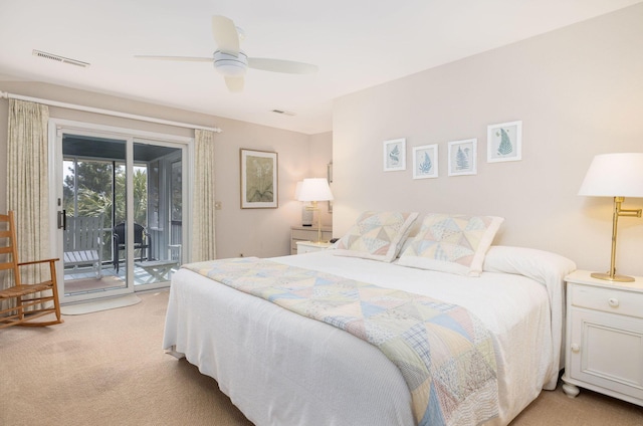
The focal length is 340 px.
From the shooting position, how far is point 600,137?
7.63 feet

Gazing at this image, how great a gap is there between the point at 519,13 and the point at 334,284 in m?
2.18

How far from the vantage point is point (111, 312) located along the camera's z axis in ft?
11.7

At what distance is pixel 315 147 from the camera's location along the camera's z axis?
590 centimetres

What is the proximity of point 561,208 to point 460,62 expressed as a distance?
148 cm

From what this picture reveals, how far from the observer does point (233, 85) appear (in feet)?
8.03

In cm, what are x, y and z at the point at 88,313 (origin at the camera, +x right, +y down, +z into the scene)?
(-239, 104, 353)

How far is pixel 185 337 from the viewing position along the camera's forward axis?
7.52ft

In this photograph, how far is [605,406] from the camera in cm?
196

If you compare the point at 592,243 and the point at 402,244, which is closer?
the point at 592,243

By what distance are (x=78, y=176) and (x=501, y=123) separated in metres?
4.46

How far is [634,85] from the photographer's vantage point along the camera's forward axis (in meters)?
2.21

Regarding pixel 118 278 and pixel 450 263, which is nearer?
pixel 450 263

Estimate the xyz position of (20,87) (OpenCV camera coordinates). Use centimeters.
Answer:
(-302, -126, 344)

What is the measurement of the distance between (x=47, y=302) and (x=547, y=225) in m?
4.77

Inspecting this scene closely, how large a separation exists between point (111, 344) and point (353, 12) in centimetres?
313

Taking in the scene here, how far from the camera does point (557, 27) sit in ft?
8.12

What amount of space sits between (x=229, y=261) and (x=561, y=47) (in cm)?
290

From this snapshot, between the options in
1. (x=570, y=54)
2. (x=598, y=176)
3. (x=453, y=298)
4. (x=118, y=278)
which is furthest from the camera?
(x=118, y=278)

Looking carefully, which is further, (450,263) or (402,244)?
(402,244)

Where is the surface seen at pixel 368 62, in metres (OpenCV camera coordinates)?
(0.42, -1.35, 3.08)

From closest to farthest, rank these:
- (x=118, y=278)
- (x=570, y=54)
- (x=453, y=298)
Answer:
(x=453, y=298) < (x=570, y=54) < (x=118, y=278)

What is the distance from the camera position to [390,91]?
355cm
